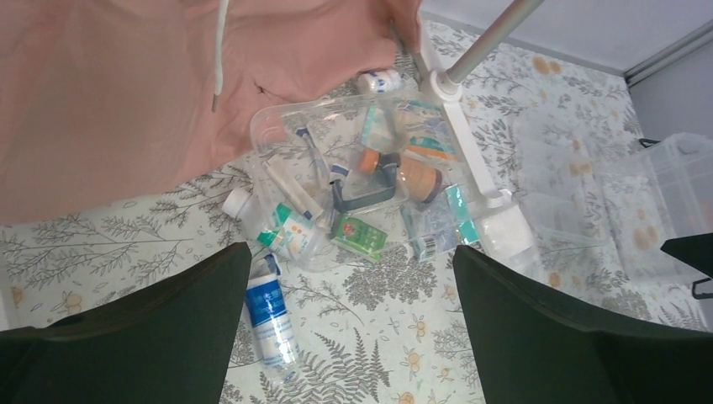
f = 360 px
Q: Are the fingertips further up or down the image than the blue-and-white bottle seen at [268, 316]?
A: Up
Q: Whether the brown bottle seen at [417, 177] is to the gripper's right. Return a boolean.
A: True
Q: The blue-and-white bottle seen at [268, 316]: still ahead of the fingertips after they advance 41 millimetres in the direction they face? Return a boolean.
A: True
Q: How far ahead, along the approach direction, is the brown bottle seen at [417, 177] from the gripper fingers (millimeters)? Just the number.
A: 216
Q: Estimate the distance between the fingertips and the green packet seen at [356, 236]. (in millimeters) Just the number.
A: 249
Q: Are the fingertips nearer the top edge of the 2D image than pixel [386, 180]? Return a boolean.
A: False
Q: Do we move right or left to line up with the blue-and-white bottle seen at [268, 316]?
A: left
